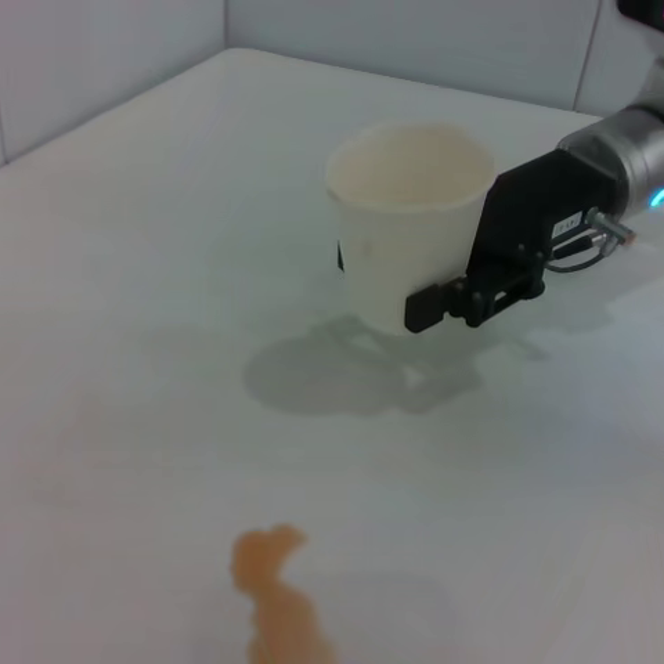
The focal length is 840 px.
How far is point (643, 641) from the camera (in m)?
0.34
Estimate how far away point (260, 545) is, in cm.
36.0
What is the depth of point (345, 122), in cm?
78.5
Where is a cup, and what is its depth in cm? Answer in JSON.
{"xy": [410, 220], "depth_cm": 36.8}
